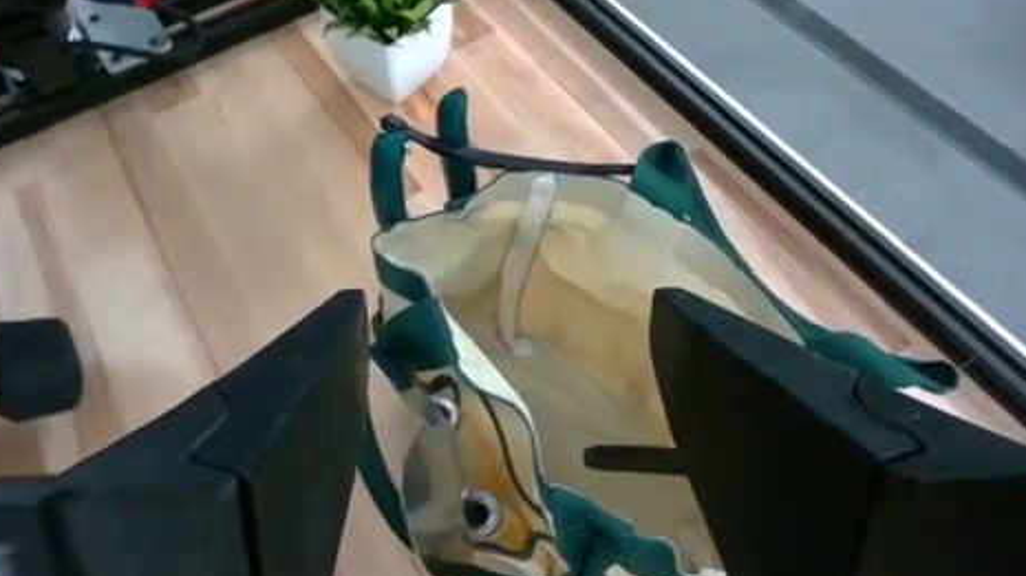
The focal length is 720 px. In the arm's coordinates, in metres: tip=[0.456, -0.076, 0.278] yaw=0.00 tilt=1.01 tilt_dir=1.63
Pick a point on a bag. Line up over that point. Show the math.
Bag: at (521, 274)
Going straight down, the gripper lands: below the picture
Gap right in the picture ≈ 0.002 m
Gap up in the picture ≈ 0.133 m
Picture right, in the arm's axes = (cos(yaw), sin(yaw)) = (cos(0.00), sin(0.00)) = (1.000, 0.000)
Picture up, in the arm's axes = (-sin(yaw), cos(yaw)) = (0.000, 1.000)
Move = gap right · picture right + gap up · picture up = 0.002 · (1.000, 0.000) + 0.133 · (0.000, 1.000) = (0.002, 0.133) m
Target = tip + move = (0.456, -0.076) + (0.002, 0.133) = (0.458, 0.057) m
Distance to move = √(0.002² + 0.133²) = 0.133 m
Lined up before the move (within 0.02 m)? 0.133 ≥ 0.02, so no
